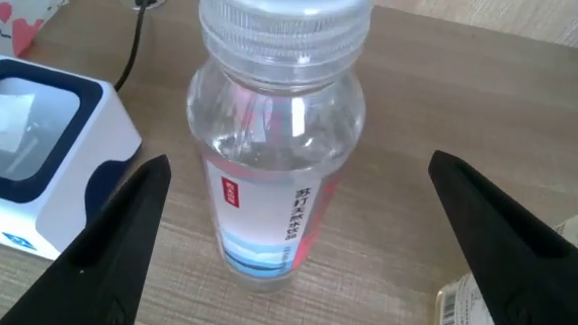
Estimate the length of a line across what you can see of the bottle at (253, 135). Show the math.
Real span: about 4.8 cm
Endpoints: (191, 131), (356, 143)
Apparent span = sqrt((356 - 191)^2 + (143 - 131)^2) = 165 px
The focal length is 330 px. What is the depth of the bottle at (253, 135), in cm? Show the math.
Distance = focal length * real span / apparent span = 330 * 4.8 / 165 = 9.6 cm
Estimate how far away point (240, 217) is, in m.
0.11
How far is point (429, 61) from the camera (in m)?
0.35
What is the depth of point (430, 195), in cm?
26.5
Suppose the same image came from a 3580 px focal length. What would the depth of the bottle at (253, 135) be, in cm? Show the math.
Distance = focal length * real span / apparent span = 3580 * 4.8 / 165 = 104.1 cm
